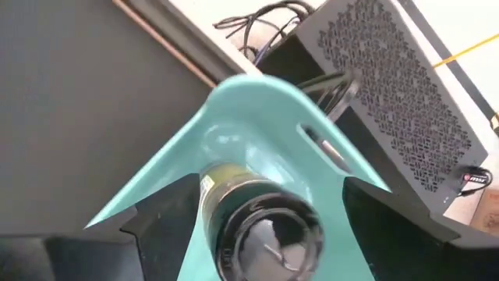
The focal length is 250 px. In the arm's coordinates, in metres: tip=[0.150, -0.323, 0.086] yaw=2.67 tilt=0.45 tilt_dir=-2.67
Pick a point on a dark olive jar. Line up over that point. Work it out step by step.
Dark olive jar: pixel (261, 218)
Where the gripper would land: (275, 184)
Gap right in the image ≈ -0.011 m
Gap up in the image ≈ -0.010 m
Image right, in the arm's axes = (cos(yaw), sin(yaw)) = (cos(2.67), sin(2.67)) = (-0.891, 0.454)
Image up, in the arm's axes = (-sin(yaw), cos(yaw)) = (-0.454, -0.891)
Move = gap right × image right + gap up × image up = -0.011 × (-0.891, 0.454) + (-0.010) × (-0.454, -0.891) = (0.014, 0.004) m
New position = tip + move = (0.150, -0.323) + (0.014, 0.004) = (0.164, -0.319) m
Distance to move = √(0.014² + 0.004²) = 0.015 m
Lined up before the move (within 0.02 m)? 0.015 < 0.02, so yes
